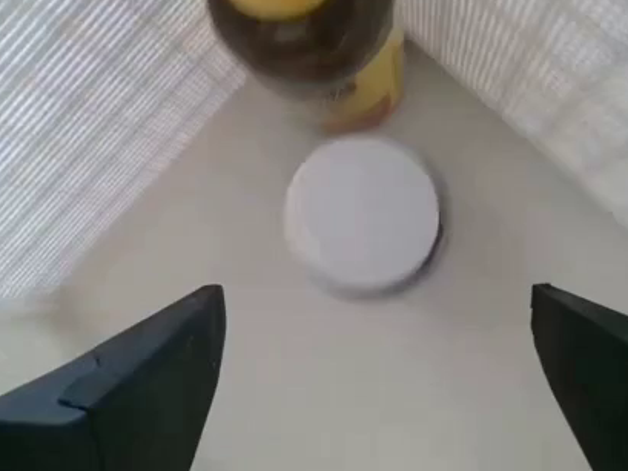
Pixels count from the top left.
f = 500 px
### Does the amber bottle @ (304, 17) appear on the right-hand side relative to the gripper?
no

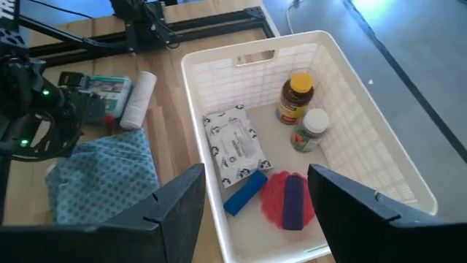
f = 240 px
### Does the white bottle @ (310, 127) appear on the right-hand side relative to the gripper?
yes

